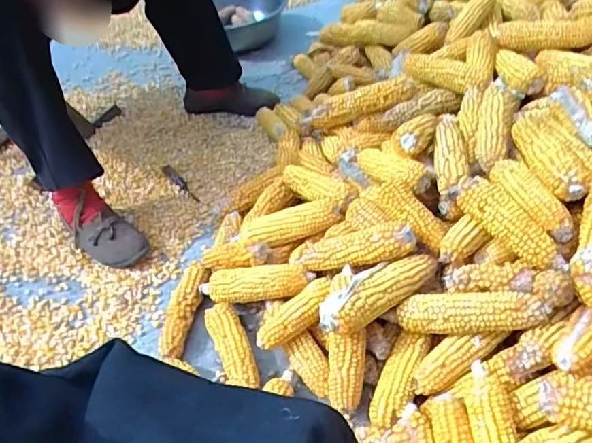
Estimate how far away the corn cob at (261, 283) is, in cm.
80.0
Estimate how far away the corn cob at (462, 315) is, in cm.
64.7
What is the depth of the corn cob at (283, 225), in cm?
82.8
